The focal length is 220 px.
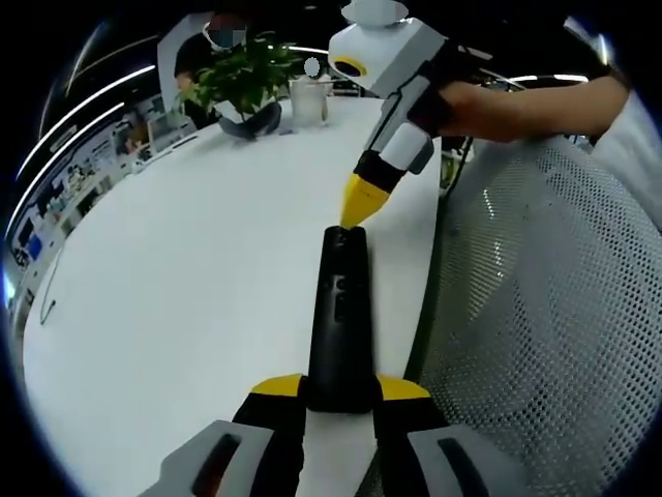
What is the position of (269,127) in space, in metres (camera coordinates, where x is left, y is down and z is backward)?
(0.195, -0.374, -0.471)

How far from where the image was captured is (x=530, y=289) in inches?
3.89

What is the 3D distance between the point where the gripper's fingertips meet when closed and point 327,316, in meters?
0.023

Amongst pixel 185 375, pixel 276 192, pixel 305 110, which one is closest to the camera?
pixel 185 375

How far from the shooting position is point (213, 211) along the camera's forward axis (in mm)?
254

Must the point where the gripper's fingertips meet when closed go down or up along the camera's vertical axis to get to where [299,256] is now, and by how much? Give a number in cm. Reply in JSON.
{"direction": "up", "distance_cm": 6.2}

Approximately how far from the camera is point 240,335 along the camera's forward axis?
0.146m

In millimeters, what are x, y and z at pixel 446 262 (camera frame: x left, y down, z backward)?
(-102, -6, -200)

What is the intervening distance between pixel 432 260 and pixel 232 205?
0.259 metres

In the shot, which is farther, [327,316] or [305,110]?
[305,110]

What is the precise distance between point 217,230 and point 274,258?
0.097 m

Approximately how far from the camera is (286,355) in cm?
13.8

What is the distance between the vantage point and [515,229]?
128mm

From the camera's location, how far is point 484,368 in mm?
105

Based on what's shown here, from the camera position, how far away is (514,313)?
0.104m

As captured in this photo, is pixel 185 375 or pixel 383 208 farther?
pixel 383 208

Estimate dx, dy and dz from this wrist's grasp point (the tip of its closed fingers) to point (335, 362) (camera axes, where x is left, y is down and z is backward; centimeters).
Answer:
(0.1, 0.1, 1.3)

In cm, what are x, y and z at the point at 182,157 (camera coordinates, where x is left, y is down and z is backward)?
(48.9, -33.8, -47.1)

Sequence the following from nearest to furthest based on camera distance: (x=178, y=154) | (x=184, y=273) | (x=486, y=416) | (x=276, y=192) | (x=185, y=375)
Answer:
1. (x=486, y=416)
2. (x=185, y=375)
3. (x=184, y=273)
4. (x=276, y=192)
5. (x=178, y=154)

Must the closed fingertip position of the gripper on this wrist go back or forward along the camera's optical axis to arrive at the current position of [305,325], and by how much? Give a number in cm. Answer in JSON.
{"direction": "forward", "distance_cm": 2.9}

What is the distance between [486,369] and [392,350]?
0.066 m

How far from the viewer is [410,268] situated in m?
0.187

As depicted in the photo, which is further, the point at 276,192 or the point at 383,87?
the point at 276,192

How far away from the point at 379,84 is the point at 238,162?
0.345 metres

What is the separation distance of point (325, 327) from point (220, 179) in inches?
13.35

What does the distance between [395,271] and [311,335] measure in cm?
9.2

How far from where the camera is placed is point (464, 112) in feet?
0.386
